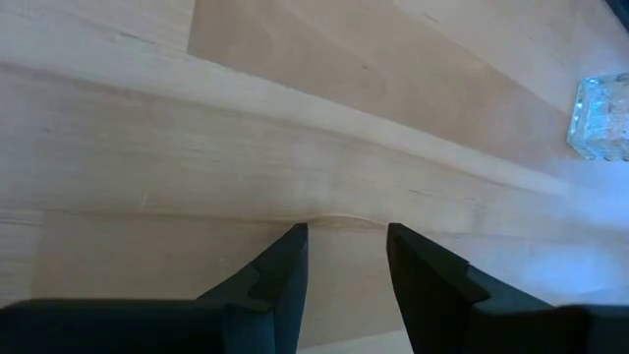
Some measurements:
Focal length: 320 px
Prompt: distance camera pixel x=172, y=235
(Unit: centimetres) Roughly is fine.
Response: 9 cm

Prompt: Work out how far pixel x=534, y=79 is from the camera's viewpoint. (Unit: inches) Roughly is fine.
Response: 8 in

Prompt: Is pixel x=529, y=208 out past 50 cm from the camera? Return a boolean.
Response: false

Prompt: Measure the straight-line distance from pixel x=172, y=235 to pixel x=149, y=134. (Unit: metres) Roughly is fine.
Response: 0.03 m

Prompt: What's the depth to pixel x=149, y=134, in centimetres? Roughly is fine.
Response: 9 cm

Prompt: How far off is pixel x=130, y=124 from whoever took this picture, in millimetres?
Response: 85 mm

